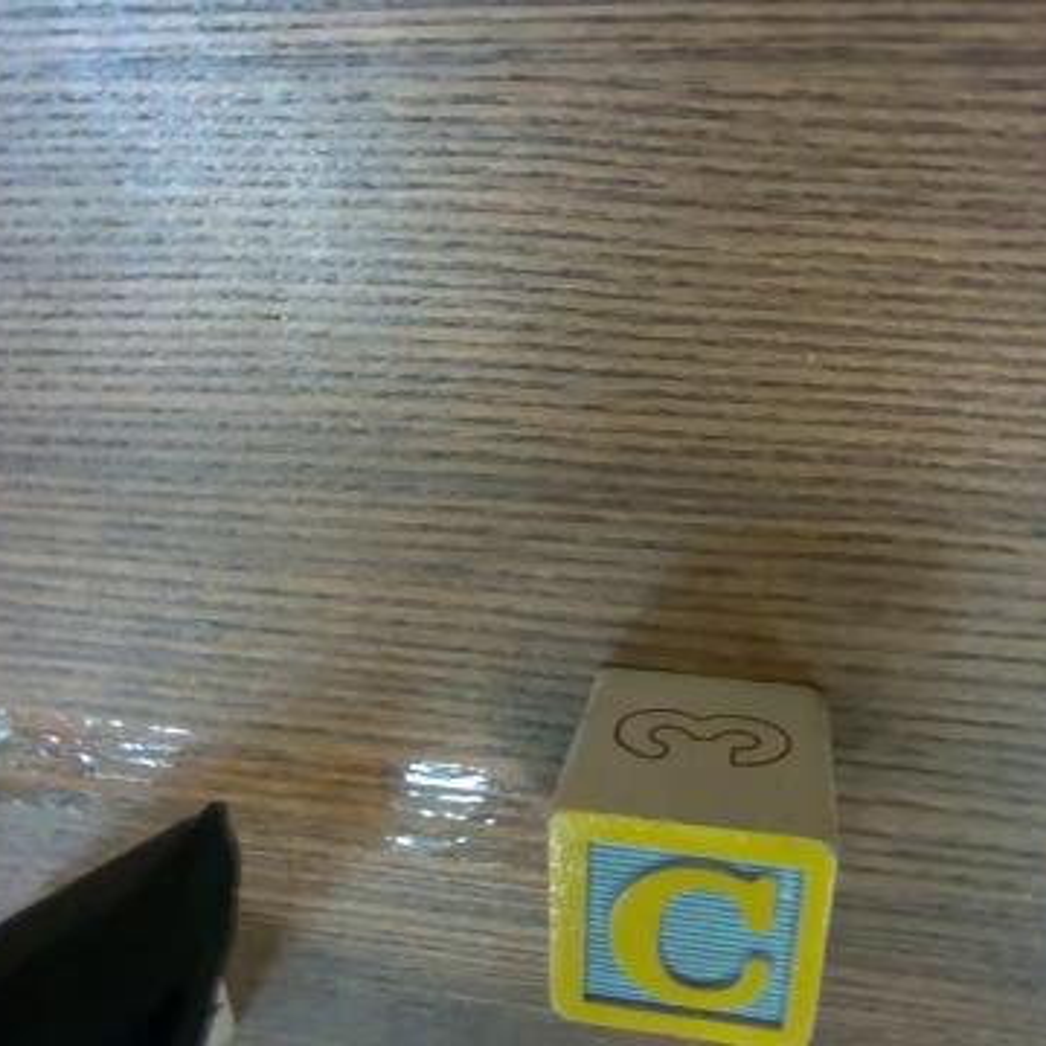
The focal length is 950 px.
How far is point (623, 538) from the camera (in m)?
0.118
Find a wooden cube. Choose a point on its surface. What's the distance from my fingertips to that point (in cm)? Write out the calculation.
Where the fingertips would meet: at (648, 866), depth ~ 9.5 cm
Wooden cube: at (695, 794), depth ~ 9.8 cm
Forward = object depth - fingertip depth = 9.8 - 9.5 = 0.3 cm
Right of the fingertips ~ 0.5 cm
Down from the fingertips ~ -0.6 cm
Total distance = sqrt(forward**2 + right**2 + down**2) = sqrt(0.3**2 + 0.5**2 + (-0.6)**2) = 0.8 cm
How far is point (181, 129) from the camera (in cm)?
10.7
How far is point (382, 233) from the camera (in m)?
0.108
